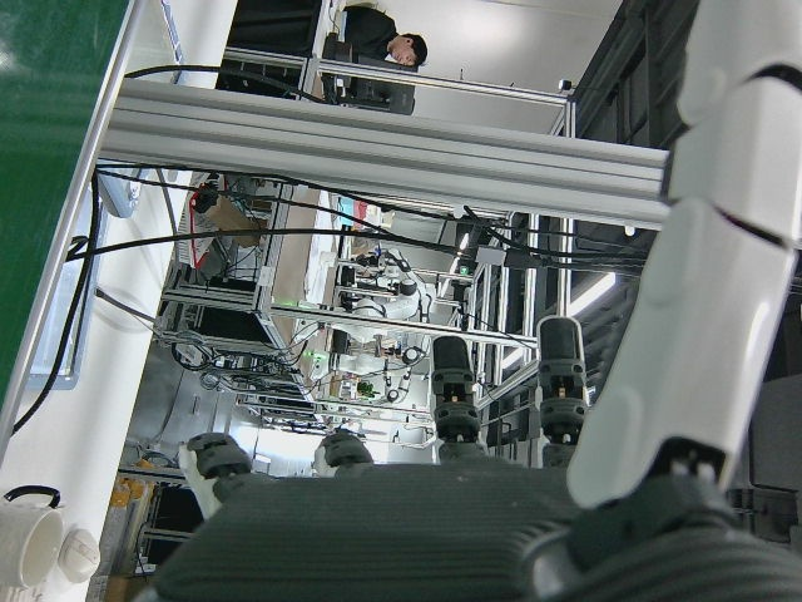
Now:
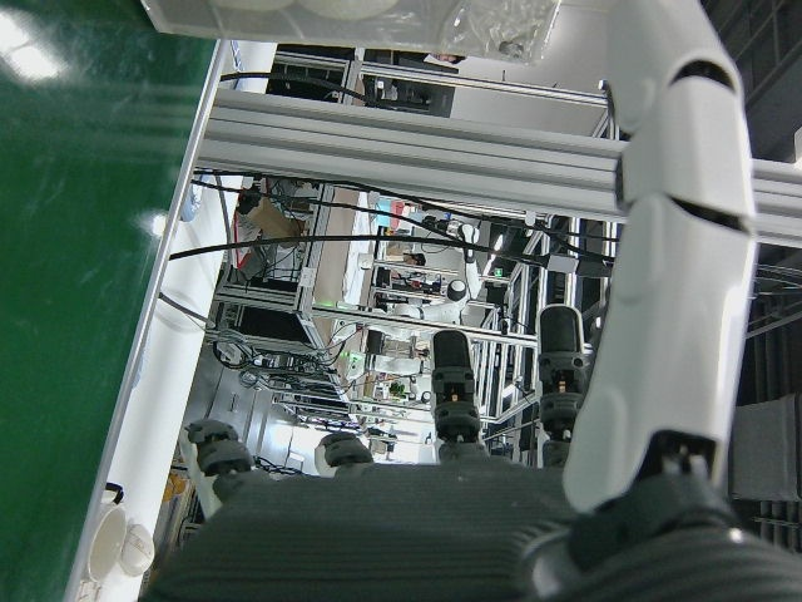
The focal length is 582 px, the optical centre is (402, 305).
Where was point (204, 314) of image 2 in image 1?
[152, 313]
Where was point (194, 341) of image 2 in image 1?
[141, 341]
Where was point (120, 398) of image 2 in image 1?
[12, 391]
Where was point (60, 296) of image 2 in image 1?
out of view
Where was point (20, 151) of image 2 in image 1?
out of view
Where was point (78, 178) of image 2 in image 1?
out of view
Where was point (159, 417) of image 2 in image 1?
[104, 419]
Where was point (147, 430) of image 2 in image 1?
[90, 433]
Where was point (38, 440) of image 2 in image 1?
out of view
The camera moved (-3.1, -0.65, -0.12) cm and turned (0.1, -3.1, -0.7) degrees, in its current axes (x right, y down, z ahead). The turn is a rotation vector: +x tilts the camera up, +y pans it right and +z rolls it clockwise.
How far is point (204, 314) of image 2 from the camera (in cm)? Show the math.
Same point in image 1: (152, 313)
Lens distortion: small
Corrected for the turn = (152, 313) rotated by (-0.1, 3.1, 0.7) degrees = (188, 311)
Shift in x = 188 - 204 = -16 px
Pixels from centre = 188 - 402 = -214 px
Depth = (focal length · move right - pixels from centre · move ahead) / shift = (582 · (-3.1) - (-214) · (-0.12)) / (-16) = (-1804.2 - 25.68) / (-16) = -1829.88 / (-16) = 114.4 cm
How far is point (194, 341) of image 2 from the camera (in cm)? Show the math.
Same point in image 1: (141, 341)
Lens distortion: small
Corrected for the turn = (141, 341) rotated by (-0.1, 3.1, 0.7) degrees = (178, 338)
Shift in x = 178 - 194 = -16 px
Pixels from centre = 178 - 402 = -224 px
Depth = (focal length · move right - pixels from centre · move ahead) / shift = (582 · (-3.1) - (-224) · (-0.12)) / (-16) = (-1804.2 - 26.88) / (-16) = -1831.08 / (-16) = 114.4 cm
